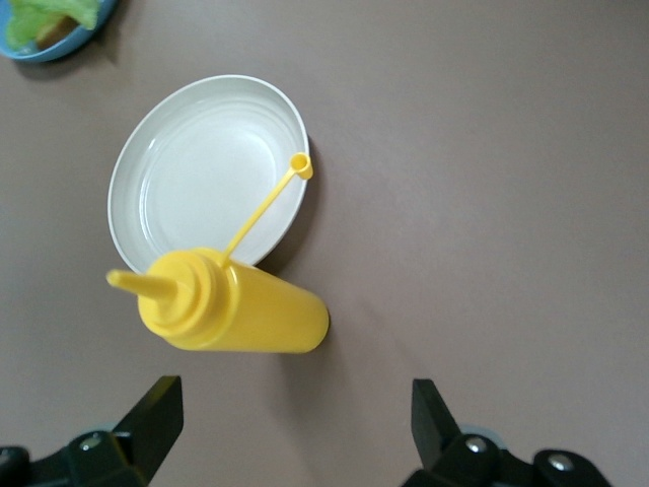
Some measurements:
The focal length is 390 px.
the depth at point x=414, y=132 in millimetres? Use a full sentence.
The depth of point x=414, y=132 is 317 mm.
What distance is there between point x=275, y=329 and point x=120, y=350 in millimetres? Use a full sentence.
The straight-line distance between point x=275, y=329 and point x=120, y=350 is 209 mm.
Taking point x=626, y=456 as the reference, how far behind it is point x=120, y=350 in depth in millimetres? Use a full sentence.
Subtracting the depth of point x=626, y=456 from that of point x=120, y=350 gives 122 mm.
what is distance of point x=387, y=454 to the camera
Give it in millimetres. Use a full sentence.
The distance between the lens and point x=387, y=454 is 261 mm.
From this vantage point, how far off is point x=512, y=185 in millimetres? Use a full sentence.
Point x=512, y=185 appears at a camera distance of 283 mm.
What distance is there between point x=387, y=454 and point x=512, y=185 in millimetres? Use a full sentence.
The estimated distance from point x=512, y=185 to point x=387, y=454 is 207 mm.
